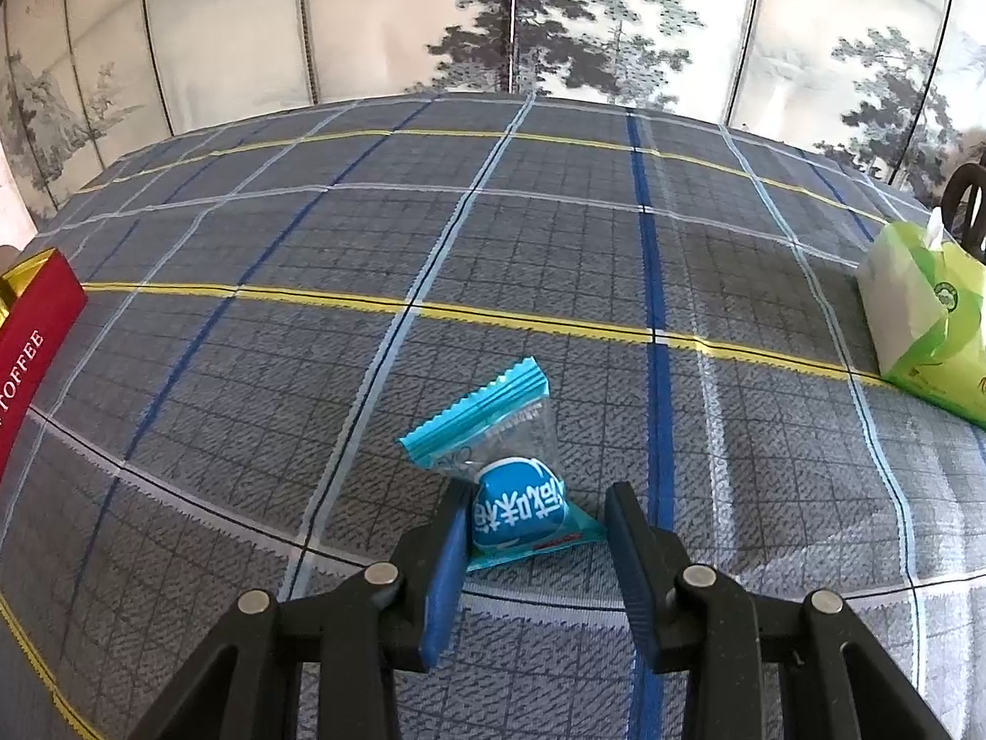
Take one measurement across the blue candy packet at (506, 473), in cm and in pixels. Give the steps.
Actual size ≈ 4.7 cm
Edges: (466, 396), (548, 551)
Apparent size = √((548 - 466)² + (551 - 396)²) = 175 px
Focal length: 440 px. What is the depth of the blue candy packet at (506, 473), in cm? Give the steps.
Depth = focal length · actual size / apparent size = 440 · 4.7 / 175 = 11.8 cm
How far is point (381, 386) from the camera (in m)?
0.153
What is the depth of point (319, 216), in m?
0.229
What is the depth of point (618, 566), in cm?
9.7
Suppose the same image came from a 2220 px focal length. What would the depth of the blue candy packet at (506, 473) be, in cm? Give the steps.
Depth = focal length · actual size / apparent size = 2220 · 4.7 / 175 = 59.6 cm
